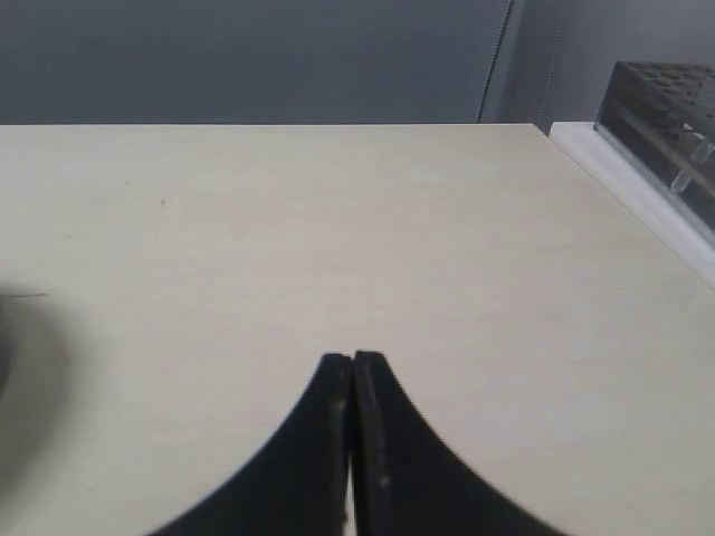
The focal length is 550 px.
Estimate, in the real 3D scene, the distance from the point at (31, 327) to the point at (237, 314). 13.2 centimeters
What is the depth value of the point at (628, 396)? 35.9 centimeters
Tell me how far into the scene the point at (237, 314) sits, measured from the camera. 39.2 centimeters
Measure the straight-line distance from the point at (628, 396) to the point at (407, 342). 14.6 centimeters
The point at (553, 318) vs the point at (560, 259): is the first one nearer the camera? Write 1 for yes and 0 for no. 1
